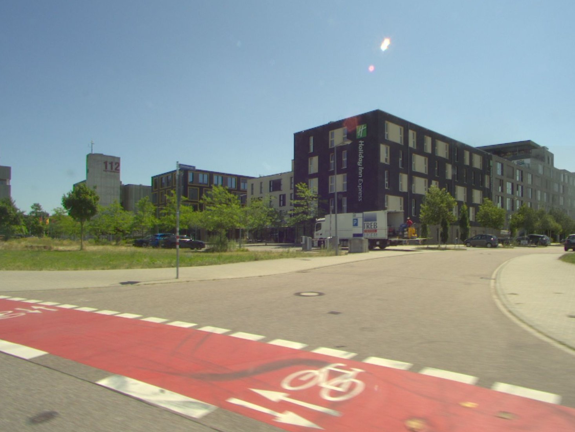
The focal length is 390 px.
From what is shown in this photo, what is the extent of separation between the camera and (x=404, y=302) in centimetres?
857

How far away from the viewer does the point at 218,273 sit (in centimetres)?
1515

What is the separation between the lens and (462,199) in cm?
6214

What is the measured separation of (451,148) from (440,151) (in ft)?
11.5

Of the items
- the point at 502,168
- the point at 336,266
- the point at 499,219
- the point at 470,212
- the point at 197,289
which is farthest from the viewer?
the point at 502,168

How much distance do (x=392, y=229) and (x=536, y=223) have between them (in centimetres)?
2936

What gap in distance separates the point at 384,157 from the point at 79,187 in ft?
110

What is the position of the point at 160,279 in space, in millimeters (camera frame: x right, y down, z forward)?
(-4138, 2012, 12841)

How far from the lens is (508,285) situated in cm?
1221

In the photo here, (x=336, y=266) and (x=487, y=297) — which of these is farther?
(x=336, y=266)

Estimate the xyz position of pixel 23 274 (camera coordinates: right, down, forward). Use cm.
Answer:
(-940, 201, 1424)

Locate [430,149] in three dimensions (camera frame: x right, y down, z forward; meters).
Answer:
(20.89, -9.32, 55.64)

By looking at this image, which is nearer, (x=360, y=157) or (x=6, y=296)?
(x=6, y=296)

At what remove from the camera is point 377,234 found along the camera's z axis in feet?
110

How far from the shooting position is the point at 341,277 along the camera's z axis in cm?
1364

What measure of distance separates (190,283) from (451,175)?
2215 inches

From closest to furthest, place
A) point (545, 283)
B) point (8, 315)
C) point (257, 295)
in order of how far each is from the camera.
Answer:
point (8, 315), point (257, 295), point (545, 283)

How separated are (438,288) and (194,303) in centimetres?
709

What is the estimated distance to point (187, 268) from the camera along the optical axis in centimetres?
1688

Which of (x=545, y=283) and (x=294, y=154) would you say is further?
(x=294, y=154)

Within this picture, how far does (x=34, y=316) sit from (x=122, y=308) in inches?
57.3

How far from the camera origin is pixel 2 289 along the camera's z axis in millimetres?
11087

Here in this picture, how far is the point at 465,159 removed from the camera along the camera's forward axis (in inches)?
2504
